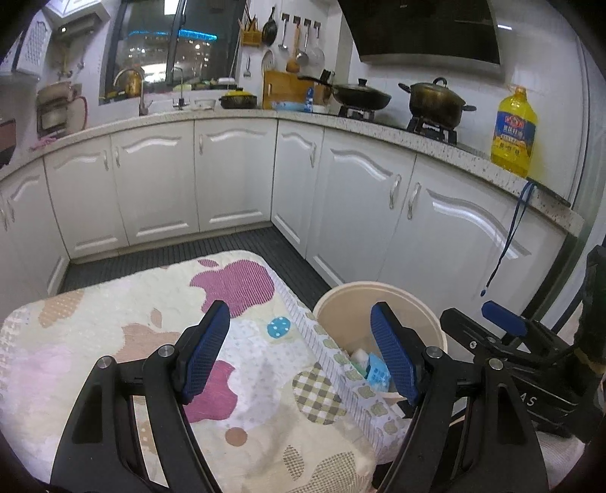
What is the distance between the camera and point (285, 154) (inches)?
47 in

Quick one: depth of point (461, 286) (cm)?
49 cm

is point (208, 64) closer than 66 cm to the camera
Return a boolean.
false

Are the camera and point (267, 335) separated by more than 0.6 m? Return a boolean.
false

